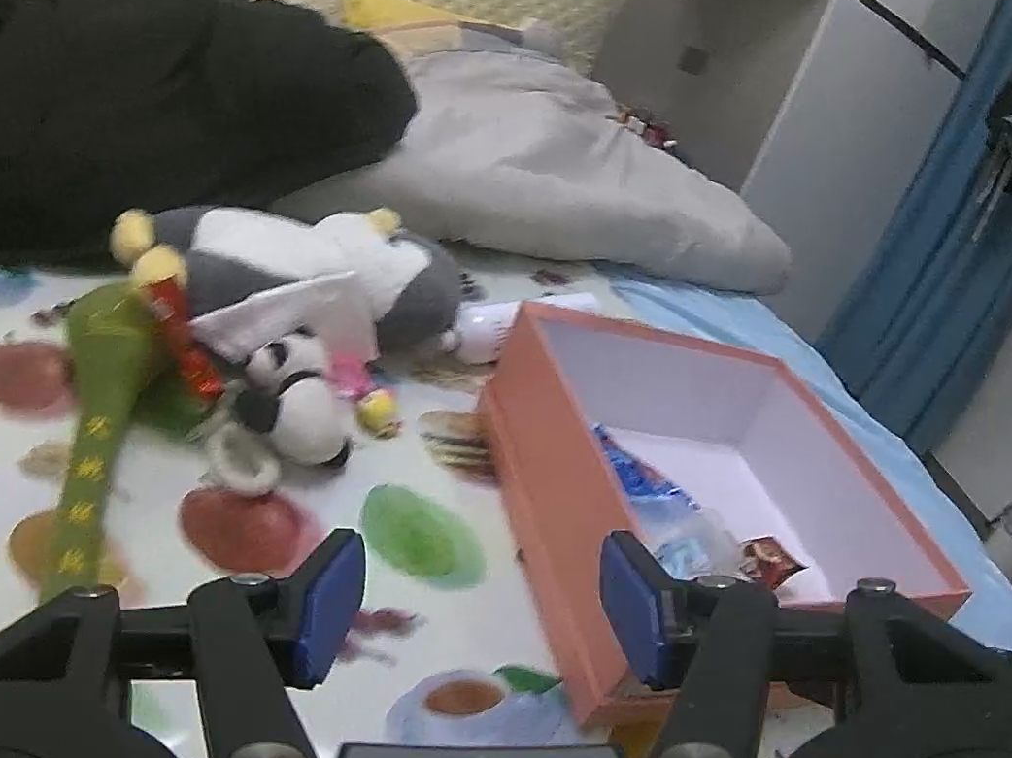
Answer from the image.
Operator: For the log: distance between the small panda plush seen at (288, 405) and the orange box seen at (725, 422)?
A. 471 mm
B. 754 mm
Robot: A.
Operator: the small panda plush seen at (288, 405), width
A. 71 mm
B. 105 mm
Robot: A.
Operator: From the camera's point of view, which is nearer: the black coat or the orange box seen at (725, 422)?
A. the orange box
B. the black coat
Robot: B.
